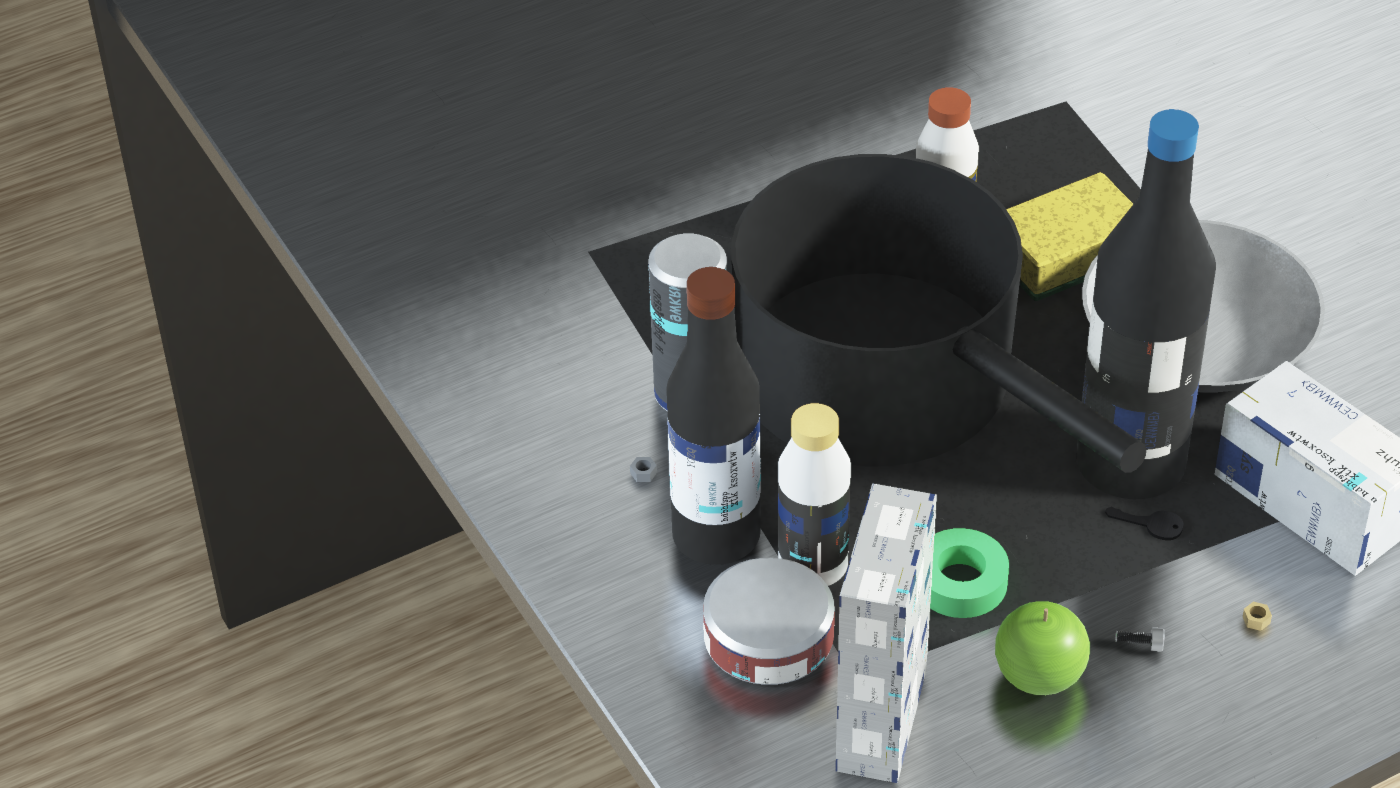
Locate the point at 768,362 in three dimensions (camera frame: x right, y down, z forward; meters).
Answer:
(0.047, -0.022, 1.946)

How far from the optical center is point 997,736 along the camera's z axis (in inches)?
71.13

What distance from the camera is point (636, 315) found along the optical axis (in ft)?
6.83

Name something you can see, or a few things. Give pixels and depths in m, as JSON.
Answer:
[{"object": "nut", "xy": [643, 464], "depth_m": 1.973}, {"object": "box", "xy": [884, 632], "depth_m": 1.681}]

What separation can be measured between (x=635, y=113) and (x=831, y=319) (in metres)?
0.28

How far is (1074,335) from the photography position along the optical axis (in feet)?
6.75

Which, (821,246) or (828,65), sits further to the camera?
(828,65)

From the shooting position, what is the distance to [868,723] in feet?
5.73

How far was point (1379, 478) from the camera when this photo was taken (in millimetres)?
1858

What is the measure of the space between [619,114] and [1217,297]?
49.4 centimetres

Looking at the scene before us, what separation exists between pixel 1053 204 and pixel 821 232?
17.8cm

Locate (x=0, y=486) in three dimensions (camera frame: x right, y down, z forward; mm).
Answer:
(-763, 101, 3112)

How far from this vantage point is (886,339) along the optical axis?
2053 mm

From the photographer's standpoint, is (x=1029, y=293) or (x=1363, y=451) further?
(x=1029, y=293)

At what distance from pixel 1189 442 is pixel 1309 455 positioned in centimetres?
9.7

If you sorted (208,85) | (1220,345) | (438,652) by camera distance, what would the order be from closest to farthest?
1. (1220,345)
2. (208,85)
3. (438,652)

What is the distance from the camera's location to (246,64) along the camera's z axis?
229.5 centimetres

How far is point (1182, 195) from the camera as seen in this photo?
70.14 inches
